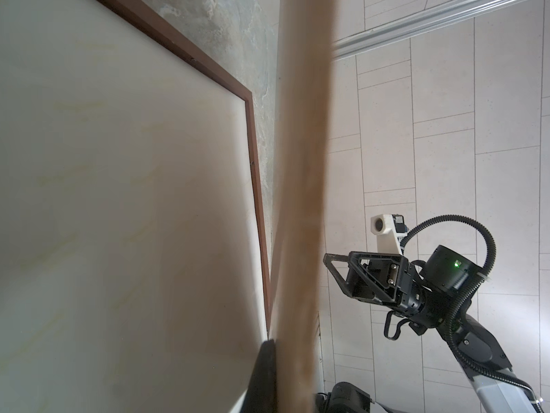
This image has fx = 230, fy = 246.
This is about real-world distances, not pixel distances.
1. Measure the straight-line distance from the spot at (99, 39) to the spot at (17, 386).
205 mm
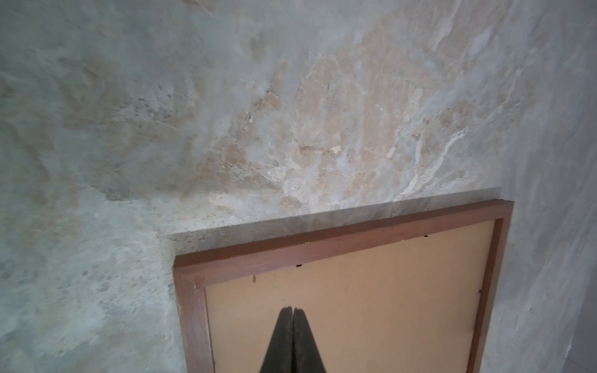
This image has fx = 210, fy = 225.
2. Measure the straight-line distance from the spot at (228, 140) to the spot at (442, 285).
271 mm
